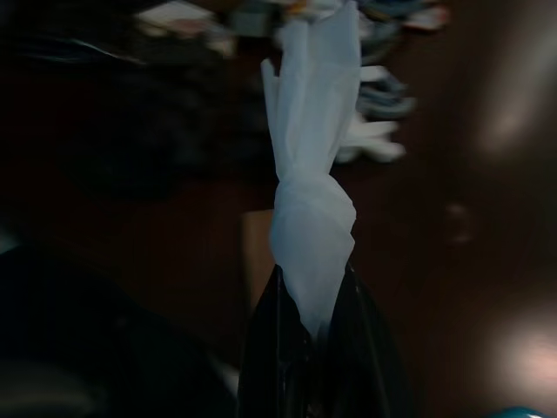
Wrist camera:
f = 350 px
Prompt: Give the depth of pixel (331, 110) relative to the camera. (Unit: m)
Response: 0.109 metres

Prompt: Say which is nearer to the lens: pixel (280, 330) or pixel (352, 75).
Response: pixel (280, 330)

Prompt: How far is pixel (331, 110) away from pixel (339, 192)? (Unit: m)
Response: 0.031 metres

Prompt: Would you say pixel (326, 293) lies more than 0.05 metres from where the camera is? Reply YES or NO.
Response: YES

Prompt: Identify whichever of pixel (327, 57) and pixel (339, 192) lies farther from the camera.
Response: pixel (327, 57)

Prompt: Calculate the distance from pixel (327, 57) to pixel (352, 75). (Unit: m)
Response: 0.010 metres

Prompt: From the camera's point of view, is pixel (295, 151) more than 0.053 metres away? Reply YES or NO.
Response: YES

